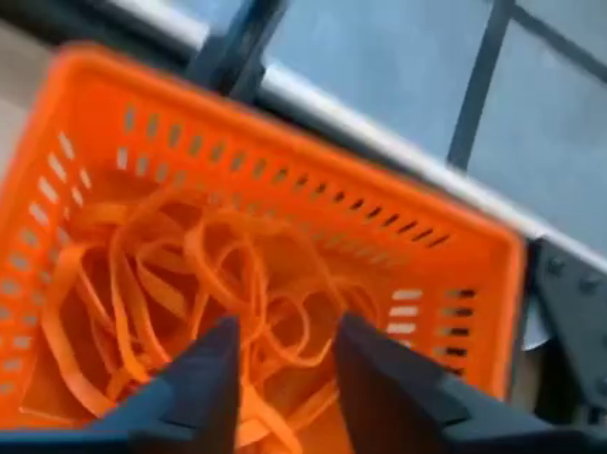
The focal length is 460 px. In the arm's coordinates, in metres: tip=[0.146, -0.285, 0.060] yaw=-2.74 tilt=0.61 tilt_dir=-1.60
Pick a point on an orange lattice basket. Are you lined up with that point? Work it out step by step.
Orange lattice basket: pixel (57, 283)
Going straight down, the gripper lands at: (224, 337)
Error right in the image ~ -0.058 m
Error up in the image ~ 0.016 m
Image right, in the arm's axes = (cos(yaw), sin(yaw)) = (cos(-2.74), sin(-2.74)) = (-0.920, -0.391)
Image up, in the arm's axes = (-sin(yaw), cos(yaw)) = (0.391, -0.920)
Move = error right * image right + error up * image up = -0.058 * (-0.920, -0.391) + 0.016 * (0.391, -0.920) = (0.060, 0.008) m
Goal = tip + move = (0.146, -0.285) + (0.060, 0.008) = (0.206, -0.277) m
Length of the move = sqrt(0.060**2 + 0.008**2) = 0.061 m
Lined up (within 0.02 m)? 0.061 >= 0.02, so no
